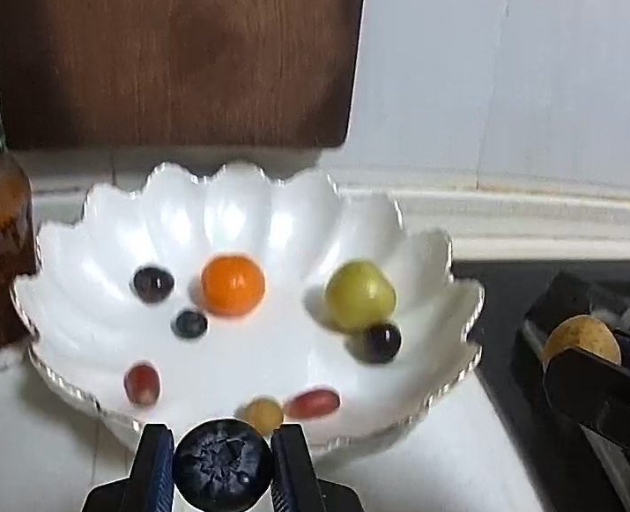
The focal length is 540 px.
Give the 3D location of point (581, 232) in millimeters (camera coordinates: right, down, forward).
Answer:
(306, -32, 564)

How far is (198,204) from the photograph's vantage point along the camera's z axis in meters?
0.427

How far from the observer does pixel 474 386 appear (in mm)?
357

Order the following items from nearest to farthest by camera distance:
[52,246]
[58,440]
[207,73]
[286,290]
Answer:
[58,440] < [52,246] < [207,73] < [286,290]

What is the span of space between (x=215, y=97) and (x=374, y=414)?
0.246m

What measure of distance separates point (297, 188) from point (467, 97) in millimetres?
179

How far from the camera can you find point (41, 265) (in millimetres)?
307

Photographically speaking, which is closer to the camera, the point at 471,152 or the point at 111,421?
the point at 111,421

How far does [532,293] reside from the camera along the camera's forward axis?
0.455m

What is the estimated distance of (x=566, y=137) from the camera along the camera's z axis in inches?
20.06

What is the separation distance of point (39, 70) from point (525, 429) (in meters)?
0.415

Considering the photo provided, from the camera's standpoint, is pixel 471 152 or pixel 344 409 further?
pixel 471 152

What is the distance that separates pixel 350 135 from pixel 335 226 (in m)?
0.087

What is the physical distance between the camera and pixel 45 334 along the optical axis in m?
0.269

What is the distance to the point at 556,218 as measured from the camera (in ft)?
1.796

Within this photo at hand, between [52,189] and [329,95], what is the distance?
0.803 feet

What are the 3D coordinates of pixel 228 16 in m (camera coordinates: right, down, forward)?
(-0.055, -0.170, 0.352)

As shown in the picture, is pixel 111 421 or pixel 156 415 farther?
pixel 156 415

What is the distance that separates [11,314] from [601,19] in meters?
0.570

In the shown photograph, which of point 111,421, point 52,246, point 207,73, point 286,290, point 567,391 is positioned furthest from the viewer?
point 286,290

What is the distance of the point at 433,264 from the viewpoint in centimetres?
37.4

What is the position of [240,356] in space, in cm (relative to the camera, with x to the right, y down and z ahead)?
(-4.7, 6.4, 34.1)

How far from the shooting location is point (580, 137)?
0.514 metres
